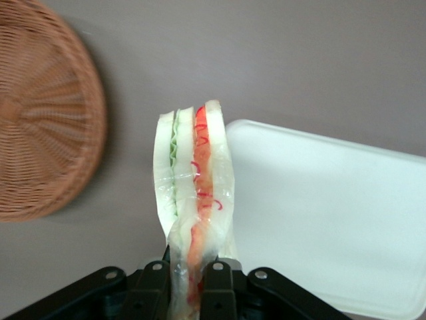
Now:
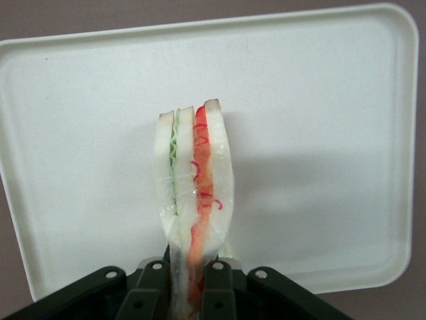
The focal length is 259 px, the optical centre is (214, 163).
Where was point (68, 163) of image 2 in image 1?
[246, 193]
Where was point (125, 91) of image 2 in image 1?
[298, 164]
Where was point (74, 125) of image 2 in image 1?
[260, 172]
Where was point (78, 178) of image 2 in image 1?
[249, 203]
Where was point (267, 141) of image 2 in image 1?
[366, 217]
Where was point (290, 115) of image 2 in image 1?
[385, 207]
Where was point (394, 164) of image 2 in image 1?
out of view
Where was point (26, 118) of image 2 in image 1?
[234, 160]
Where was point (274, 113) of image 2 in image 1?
[377, 202]
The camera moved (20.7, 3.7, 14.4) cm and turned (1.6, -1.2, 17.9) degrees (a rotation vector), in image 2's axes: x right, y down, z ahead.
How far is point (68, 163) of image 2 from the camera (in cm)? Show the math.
Match in image 1: (246, 193)
Lens distortion: small
With the camera's turn undone = (246, 193) rotated by (-1.6, 1.2, -17.9) degrees = (260, 188)
Shift in x = 260 - 68 = 192 px
Pixels from centre = 260 - 214 = 46 px
Depth = (focal length · move right - pixels from centre · move ahead) / shift = (259 · 20.7 - 46 · 14.4) / 192 = (5361.3 - 662.4) / 192 = 4698.9 / 192 = 24.5 cm
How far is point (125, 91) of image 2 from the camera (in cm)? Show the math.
Match in image 1: (298, 164)
Lens distortion: small
With the camera's turn undone = (298, 164) rotated by (-1.6, 1.2, -17.9) degrees = (301, 144)
Shift in x = 301 - 125 = 176 px
Pixels from centre = 301 - 214 = 87 px
Depth = (focal length · move right - pixels from centre · move ahead) / shift = (259 · 20.7 - 87 · 14.4) / 176 = (5361.3 - 1252.8) / 176 = 4108.5 / 176 = 23.3 cm
